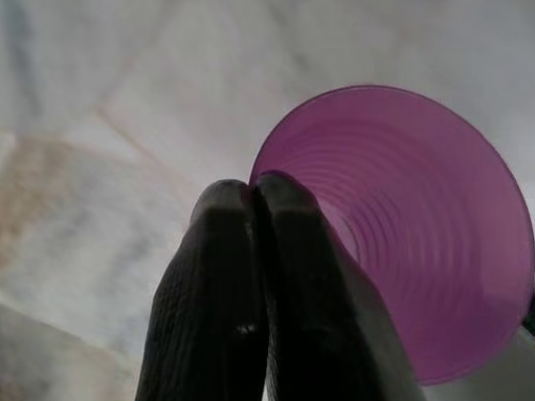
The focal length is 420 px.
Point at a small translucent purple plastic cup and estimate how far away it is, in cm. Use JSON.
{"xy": [415, 228], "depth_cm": 14.9}
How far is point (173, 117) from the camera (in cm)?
70.2
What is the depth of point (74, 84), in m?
0.784
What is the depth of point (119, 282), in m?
0.719
